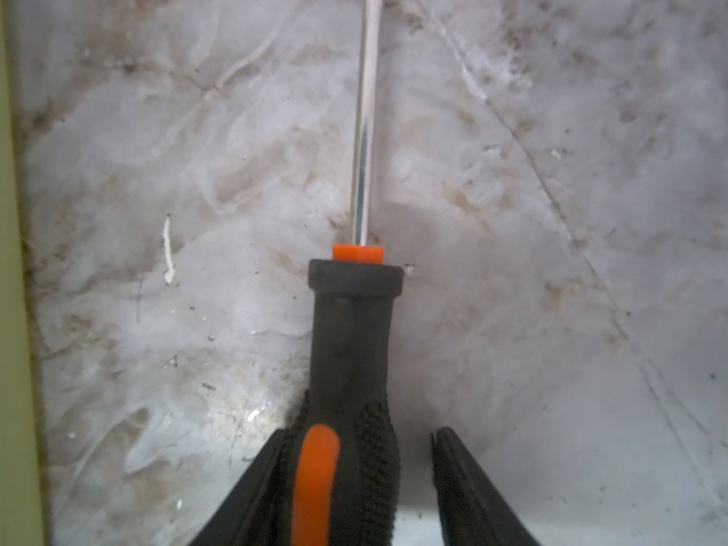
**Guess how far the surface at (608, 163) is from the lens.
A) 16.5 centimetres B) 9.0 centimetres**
B

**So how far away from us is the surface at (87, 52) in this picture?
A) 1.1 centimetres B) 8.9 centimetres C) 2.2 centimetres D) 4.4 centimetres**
B

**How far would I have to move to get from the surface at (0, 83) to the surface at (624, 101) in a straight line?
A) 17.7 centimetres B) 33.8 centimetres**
A

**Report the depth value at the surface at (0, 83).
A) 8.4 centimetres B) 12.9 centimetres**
A

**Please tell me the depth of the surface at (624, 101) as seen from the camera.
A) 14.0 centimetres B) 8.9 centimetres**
B

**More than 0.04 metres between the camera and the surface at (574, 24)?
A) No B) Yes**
B

